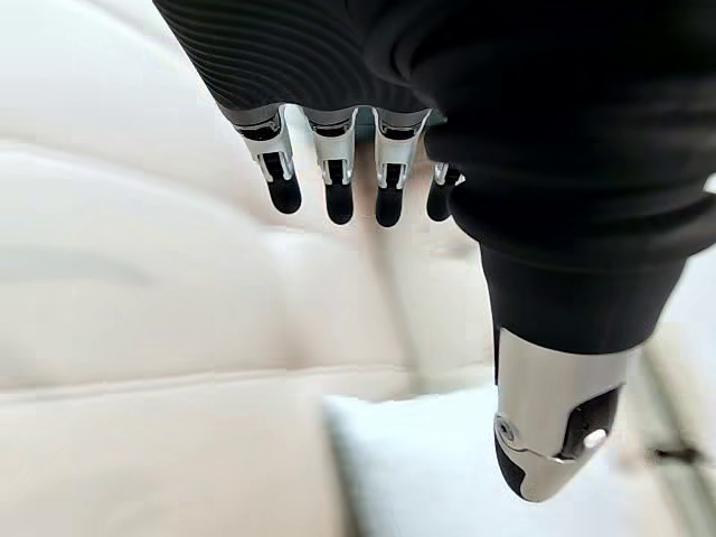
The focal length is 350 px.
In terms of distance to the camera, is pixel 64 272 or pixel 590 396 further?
pixel 64 272

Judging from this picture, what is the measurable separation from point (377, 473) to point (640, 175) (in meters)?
0.373

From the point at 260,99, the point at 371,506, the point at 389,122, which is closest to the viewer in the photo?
the point at 260,99

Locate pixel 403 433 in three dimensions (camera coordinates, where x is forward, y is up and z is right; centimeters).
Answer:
(38.8, -15.9, 4.3)

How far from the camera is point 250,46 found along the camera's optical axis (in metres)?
0.069

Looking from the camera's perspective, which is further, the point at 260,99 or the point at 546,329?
the point at 260,99

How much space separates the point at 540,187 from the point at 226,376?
332 mm

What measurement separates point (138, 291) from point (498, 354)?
0.301 m

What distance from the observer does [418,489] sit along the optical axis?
0.355 metres

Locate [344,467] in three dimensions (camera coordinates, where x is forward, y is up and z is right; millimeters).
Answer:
(372, -188, -22)

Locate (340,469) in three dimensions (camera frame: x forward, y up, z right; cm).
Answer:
(38.6, -19.7, -2.6)

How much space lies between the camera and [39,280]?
0.239m

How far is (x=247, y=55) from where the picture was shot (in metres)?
0.072

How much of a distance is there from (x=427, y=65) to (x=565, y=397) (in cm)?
6.1

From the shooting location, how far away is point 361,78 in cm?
7.4

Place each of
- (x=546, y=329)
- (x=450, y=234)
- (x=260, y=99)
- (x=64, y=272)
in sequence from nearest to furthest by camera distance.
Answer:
(x=546, y=329), (x=260, y=99), (x=64, y=272), (x=450, y=234)

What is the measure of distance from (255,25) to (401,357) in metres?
0.605

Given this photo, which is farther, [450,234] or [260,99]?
[450,234]

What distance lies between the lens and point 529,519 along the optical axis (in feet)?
1.255

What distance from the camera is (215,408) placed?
30.9 cm

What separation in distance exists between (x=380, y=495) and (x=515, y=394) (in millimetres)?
333

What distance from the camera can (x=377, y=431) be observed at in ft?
1.266

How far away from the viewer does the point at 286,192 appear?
0.174m
